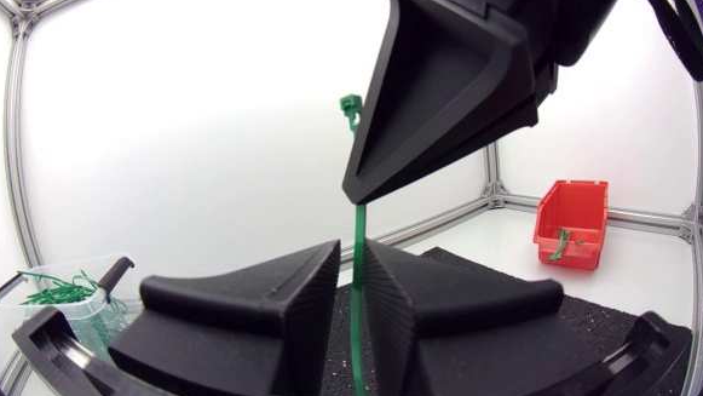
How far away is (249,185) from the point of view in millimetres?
540

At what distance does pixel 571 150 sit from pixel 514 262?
0.374 meters

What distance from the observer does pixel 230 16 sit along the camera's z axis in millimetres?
457

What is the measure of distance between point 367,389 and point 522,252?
1.443 ft

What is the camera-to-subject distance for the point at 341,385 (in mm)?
273

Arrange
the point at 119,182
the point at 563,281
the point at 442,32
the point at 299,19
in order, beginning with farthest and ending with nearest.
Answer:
the point at 299,19
the point at 119,182
the point at 563,281
the point at 442,32

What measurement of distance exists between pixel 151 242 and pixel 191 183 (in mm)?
161

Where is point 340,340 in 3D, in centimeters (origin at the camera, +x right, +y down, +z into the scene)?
(-1.5, 20.6, 35.7)

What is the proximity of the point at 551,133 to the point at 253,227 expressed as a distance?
80.9 centimetres

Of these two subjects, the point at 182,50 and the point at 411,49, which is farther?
the point at 182,50

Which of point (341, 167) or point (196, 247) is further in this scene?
point (341, 167)

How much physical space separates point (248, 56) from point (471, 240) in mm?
670

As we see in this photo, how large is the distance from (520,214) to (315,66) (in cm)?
70.2

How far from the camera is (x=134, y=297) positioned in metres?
0.443

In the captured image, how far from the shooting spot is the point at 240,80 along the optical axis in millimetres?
496

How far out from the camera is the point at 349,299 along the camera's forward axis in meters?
0.463

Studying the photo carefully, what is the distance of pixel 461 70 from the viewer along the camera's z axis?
6.3cm

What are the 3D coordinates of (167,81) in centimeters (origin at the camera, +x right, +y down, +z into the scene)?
(-37.5, -22.5, 42.8)

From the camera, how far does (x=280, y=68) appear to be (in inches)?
20.79

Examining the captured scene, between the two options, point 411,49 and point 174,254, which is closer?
point 411,49

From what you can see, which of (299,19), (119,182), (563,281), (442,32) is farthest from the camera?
(299,19)

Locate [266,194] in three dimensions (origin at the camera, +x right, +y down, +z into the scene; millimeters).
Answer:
(-178, -6, 558)

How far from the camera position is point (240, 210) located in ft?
1.766
